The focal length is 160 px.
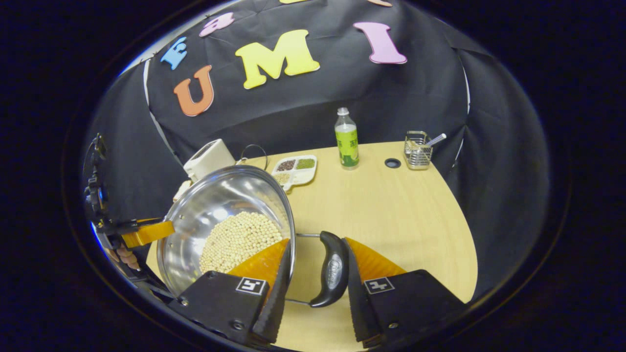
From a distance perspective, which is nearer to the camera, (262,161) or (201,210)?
(201,210)

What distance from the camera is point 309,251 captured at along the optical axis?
0.31 meters

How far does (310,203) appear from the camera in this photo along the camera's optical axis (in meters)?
0.43

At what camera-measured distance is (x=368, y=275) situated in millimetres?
76

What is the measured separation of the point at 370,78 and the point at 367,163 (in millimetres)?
419

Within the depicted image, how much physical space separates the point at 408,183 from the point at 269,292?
435mm

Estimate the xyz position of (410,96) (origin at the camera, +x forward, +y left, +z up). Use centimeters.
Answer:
(51.0, -42.3, 42.0)

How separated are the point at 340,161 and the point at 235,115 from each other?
1.928ft

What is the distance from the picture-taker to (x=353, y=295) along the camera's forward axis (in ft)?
0.20

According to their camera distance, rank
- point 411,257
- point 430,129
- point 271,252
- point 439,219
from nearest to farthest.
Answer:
point 271,252, point 411,257, point 439,219, point 430,129

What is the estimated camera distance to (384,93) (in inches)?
21.12

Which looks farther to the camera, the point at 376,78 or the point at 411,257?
the point at 376,78

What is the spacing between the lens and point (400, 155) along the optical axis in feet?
1.62

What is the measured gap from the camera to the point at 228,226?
22.7 centimetres

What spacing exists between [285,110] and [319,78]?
8.91 inches

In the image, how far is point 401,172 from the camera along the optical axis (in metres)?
0.42

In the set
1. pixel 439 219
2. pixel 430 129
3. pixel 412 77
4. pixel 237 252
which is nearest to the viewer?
pixel 237 252

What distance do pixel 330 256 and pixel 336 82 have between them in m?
0.69

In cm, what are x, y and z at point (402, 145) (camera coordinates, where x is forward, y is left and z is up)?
(53.7, -34.3, 14.9)

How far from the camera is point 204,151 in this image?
594 millimetres

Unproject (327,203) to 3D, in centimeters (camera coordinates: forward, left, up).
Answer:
(41.2, -3.6, -7.1)

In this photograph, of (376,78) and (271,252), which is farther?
(376,78)

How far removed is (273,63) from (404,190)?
754 millimetres
